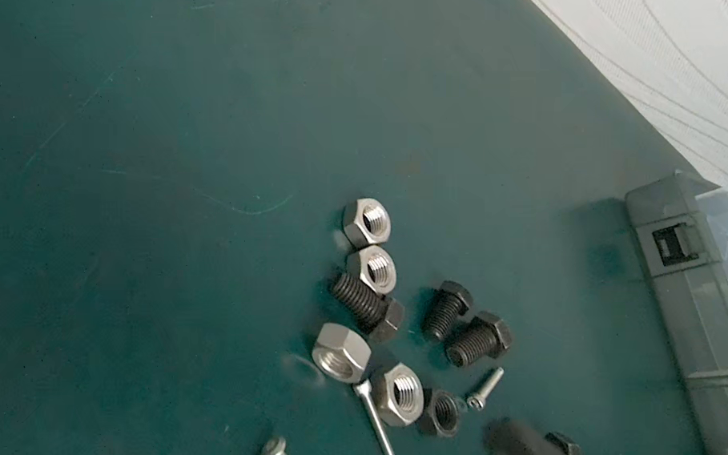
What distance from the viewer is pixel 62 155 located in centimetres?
20.3

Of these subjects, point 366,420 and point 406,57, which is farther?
point 406,57

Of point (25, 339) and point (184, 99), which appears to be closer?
point (25, 339)

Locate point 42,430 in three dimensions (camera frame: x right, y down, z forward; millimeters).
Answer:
(-112, 68, 176)

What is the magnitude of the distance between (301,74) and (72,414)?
0.212 meters

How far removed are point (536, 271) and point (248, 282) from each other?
235mm

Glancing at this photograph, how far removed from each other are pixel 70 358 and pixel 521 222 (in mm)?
325

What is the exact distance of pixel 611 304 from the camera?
0.475 metres

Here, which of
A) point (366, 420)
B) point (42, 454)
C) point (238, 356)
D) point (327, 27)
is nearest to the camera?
point (42, 454)

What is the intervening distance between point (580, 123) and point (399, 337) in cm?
32.1

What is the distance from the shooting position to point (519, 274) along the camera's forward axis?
405 millimetres

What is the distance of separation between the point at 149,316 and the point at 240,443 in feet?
0.204

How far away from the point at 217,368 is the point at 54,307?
7.3cm

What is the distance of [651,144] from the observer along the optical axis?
2.072 ft

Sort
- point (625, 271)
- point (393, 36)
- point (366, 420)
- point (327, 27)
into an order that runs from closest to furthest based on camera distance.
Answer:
point (366, 420) → point (327, 27) → point (393, 36) → point (625, 271)

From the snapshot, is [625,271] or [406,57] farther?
[625,271]

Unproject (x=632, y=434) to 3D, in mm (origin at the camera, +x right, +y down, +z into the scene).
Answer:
(164, 122, 432)

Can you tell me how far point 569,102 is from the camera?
542mm

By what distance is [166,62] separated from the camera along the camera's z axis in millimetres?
252

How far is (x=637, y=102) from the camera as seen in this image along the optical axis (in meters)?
0.674

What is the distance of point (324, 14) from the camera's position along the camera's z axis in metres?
0.349

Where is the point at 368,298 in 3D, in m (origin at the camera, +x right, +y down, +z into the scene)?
(-0.001, 0.032, 0.284)

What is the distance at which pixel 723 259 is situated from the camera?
1.629 feet
